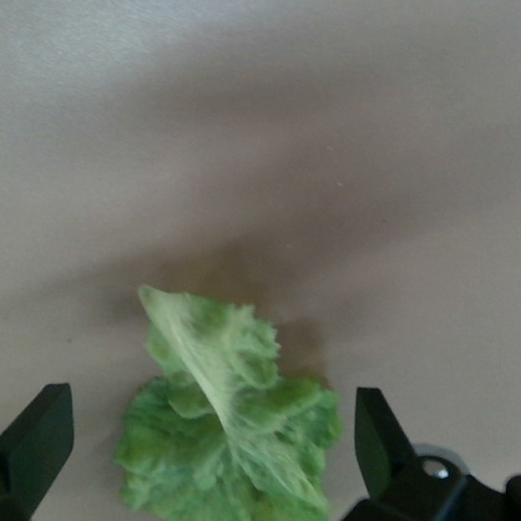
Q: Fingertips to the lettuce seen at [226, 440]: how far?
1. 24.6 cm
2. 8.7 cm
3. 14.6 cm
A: 2.
